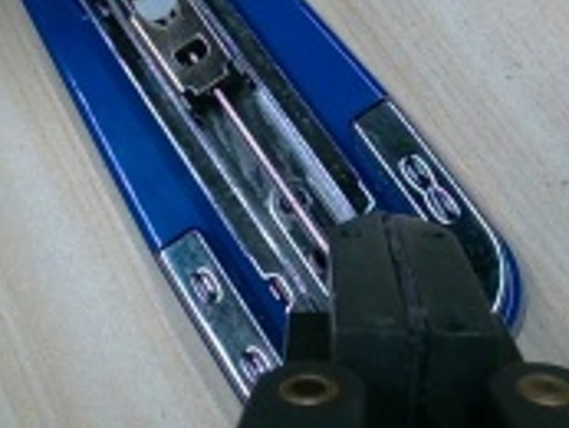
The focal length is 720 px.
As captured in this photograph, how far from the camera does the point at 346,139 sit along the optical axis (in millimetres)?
137

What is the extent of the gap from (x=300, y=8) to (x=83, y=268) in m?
0.071

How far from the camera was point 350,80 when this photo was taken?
14.2 cm

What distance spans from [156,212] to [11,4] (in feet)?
0.244

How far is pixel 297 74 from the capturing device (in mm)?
145

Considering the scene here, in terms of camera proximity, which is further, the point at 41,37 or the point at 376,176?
the point at 41,37

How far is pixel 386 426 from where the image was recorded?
0.222ft

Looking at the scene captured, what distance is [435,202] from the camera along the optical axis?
128mm

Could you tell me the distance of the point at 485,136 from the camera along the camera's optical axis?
0.477 ft

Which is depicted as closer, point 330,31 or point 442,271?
point 442,271

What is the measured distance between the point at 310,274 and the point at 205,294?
20mm

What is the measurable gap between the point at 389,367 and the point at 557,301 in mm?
80

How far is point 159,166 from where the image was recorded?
143mm

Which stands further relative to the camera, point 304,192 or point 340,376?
point 304,192

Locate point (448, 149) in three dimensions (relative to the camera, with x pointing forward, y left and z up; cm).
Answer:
(14.6, -3.4, 1.3)

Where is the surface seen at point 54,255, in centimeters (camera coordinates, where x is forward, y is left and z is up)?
(15.6, 4.9, -0.9)

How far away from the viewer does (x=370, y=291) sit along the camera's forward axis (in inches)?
2.84

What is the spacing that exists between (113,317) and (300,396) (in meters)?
0.096

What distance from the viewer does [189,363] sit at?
0.143 m

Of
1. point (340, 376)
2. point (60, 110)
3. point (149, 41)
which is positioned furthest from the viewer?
point (60, 110)

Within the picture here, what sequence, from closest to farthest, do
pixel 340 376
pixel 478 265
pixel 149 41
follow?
1. pixel 340 376
2. pixel 478 265
3. pixel 149 41

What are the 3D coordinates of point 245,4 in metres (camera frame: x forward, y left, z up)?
(0.154, 0.008, 0.044)

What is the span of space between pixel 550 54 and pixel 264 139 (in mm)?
64
